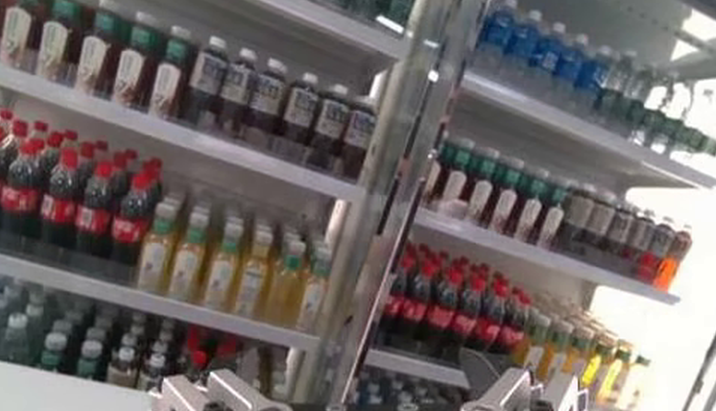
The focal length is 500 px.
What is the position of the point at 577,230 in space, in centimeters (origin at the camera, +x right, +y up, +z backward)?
(57.6, -6.7, -133.2)

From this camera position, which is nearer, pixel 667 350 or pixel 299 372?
pixel 299 372

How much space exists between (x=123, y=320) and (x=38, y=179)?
1.393 feet

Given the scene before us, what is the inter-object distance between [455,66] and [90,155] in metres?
0.818

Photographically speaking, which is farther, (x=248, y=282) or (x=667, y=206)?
(x=667, y=206)

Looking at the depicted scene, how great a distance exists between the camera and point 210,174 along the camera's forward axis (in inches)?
53.17

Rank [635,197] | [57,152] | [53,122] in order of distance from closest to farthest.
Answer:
[57,152] < [53,122] < [635,197]

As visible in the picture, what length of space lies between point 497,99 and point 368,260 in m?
0.527

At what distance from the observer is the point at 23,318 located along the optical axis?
38.47 inches

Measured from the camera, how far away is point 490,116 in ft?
4.840

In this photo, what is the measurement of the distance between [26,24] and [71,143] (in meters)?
0.269

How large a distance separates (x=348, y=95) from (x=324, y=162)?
161 mm

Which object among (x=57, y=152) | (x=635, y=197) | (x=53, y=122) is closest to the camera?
(x=57, y=152)

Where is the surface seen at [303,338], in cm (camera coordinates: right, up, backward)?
(-12.4, -30.2, -110.5)

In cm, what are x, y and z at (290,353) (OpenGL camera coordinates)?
(-18.8, -40.8, -133.9)

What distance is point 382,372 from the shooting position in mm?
1383

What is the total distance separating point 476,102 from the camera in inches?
53.89

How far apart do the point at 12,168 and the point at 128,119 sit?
24.2 cm

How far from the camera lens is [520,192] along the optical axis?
50.65 inches

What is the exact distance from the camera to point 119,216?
100.5 centimetres

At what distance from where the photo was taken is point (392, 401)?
127.6cm

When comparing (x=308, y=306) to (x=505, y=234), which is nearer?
(x=308, y=306)

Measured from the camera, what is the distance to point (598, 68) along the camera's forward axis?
1.317m
